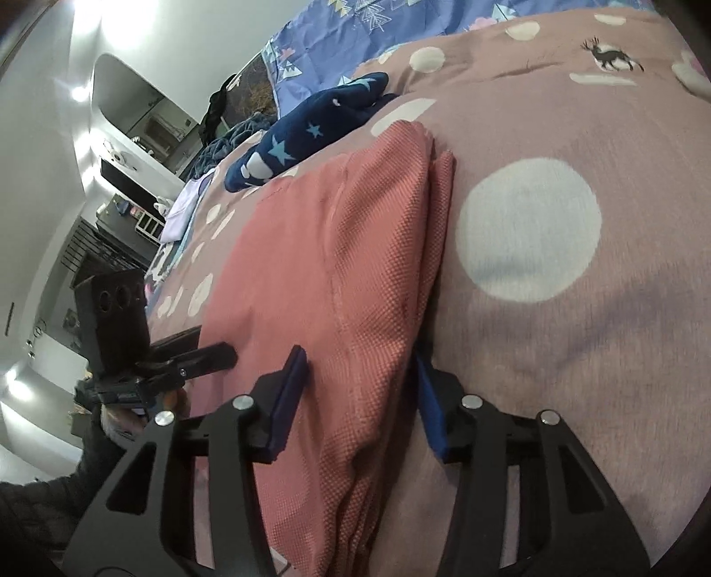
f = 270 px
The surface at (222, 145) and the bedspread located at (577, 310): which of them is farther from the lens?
That would be the surface at (222, 145).
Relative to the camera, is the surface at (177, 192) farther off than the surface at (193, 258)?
Yes.
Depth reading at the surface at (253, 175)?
Maybe 48.5 centimetres.
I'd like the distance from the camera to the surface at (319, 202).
Around 18.0 centimetres.
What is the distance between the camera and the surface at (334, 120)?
I'd estimate 32.7 centimetres.
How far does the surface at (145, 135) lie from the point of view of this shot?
Its depth is about 250.3 centimetres.
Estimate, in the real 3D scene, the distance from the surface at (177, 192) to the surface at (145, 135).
The distance is about 125.7 centimetres.
